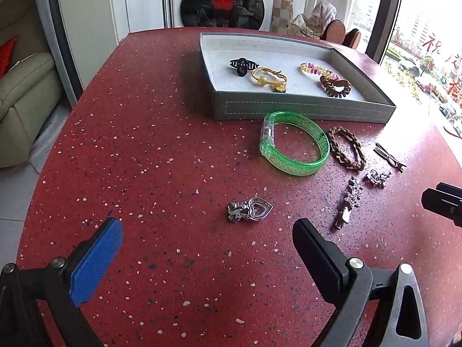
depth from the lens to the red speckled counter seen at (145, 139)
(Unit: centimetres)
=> 19.7
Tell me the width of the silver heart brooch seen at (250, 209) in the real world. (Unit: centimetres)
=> 1.6
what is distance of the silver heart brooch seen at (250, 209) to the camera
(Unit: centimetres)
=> 14.3
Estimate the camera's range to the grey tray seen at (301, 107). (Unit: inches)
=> 8.0
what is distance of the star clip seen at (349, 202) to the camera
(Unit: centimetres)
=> 14.2
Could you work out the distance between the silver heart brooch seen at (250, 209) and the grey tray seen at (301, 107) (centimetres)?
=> 13.1
